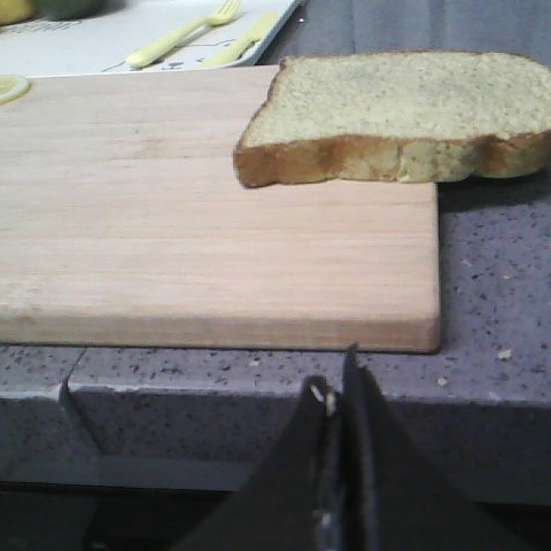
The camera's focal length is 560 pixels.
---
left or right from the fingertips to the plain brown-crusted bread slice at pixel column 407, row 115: right
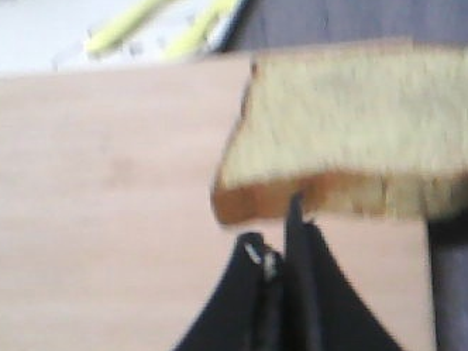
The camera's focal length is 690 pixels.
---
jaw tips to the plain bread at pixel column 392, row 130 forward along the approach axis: 17 cm
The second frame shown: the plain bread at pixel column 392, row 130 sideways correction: 5 cm right
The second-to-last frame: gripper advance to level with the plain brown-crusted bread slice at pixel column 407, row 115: 16 cm
